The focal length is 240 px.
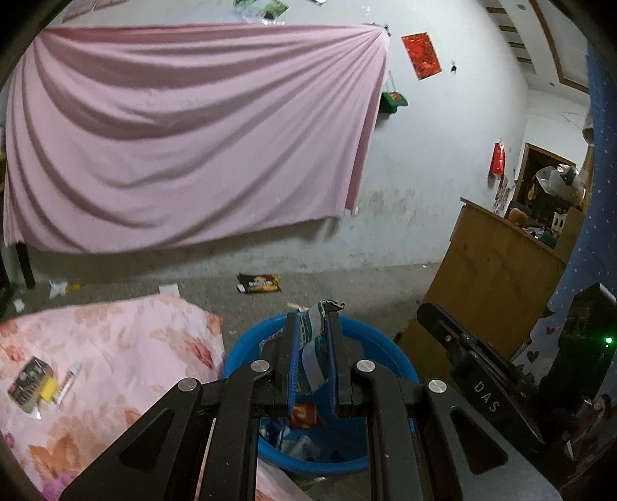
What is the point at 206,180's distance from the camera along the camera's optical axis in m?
0.821

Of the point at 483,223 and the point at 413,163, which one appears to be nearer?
the point at 483,223

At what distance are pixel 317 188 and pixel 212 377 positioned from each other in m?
0.945

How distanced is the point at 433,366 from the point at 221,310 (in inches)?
33.79

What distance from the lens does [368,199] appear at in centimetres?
130.5

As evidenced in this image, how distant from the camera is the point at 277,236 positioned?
1167 millimetres

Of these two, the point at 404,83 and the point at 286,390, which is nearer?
the point at 286,390

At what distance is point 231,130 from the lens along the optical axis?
780 mm

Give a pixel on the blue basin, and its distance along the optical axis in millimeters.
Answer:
(390, 349), 339 millimeters

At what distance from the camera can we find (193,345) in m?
0.248

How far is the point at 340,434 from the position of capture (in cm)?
37.8

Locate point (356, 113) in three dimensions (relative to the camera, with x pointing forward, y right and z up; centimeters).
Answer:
(92.7, 21.4, 67.6)

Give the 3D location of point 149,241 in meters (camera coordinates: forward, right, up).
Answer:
(0.774, -0.626, 0.074)

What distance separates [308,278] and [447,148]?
1387 mm

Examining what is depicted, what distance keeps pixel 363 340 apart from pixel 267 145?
814 mm

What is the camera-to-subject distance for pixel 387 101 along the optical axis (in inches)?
36.39

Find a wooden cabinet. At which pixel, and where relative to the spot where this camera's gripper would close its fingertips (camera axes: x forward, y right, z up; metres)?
(490,278), offset (0.393, 0.509, -0.016)

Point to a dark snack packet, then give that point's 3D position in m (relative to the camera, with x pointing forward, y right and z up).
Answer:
[258, 283], at (1.162, -0.253, -0.120)

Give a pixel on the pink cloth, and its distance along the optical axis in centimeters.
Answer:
[185,135], 70.6 centimeters

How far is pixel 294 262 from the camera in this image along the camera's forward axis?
4.269 ft

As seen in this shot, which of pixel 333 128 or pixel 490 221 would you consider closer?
pixel 490 221

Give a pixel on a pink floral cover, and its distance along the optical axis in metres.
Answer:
(116,347), 0.178 metres
